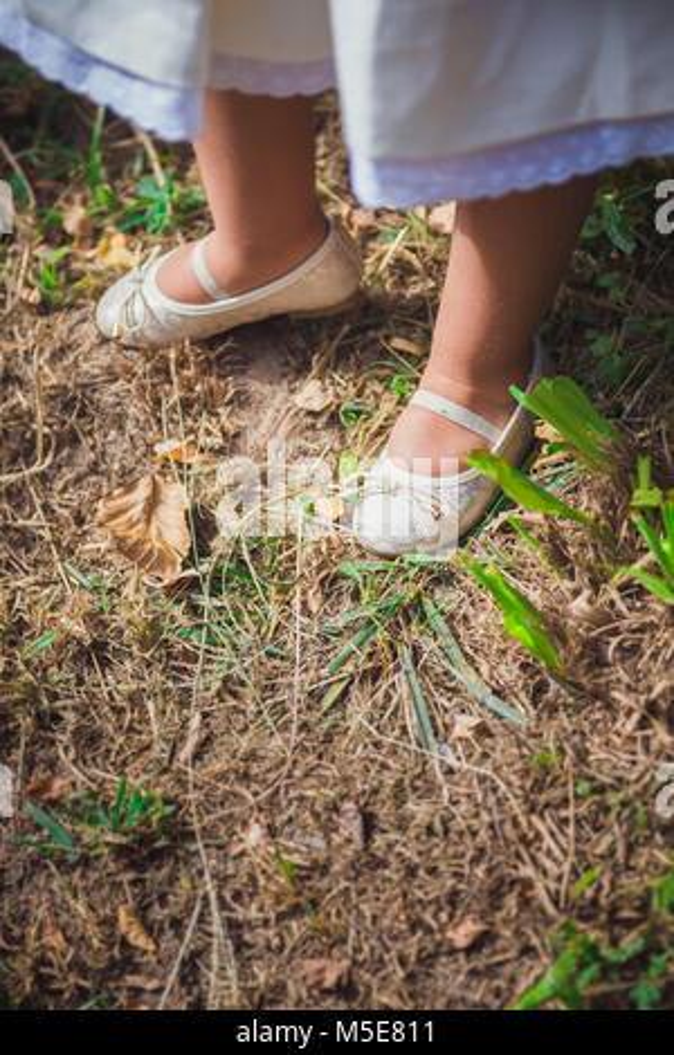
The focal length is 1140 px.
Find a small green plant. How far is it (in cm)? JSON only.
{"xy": [99, 820], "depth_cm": 59.4}
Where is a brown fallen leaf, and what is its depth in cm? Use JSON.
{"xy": [149, 524], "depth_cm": 67.0}
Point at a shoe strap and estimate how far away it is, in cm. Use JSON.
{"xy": [457, 414], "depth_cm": 63.5}
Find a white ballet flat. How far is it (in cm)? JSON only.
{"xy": [225, 313], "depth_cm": 70.1}
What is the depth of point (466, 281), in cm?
57.9
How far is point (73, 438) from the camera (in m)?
0.718
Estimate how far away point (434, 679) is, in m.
0.615
